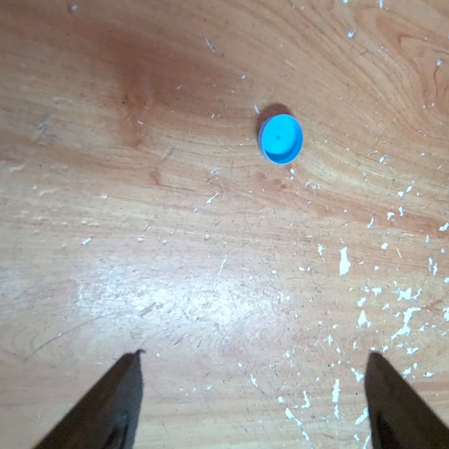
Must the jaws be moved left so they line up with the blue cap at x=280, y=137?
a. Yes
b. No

b

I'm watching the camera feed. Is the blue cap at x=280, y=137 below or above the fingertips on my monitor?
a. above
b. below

a

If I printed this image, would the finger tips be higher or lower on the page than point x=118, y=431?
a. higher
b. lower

a

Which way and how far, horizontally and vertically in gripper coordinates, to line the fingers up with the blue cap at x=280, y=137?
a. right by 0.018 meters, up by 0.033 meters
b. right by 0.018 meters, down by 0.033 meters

a

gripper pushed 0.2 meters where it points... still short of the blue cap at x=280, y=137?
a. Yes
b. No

b

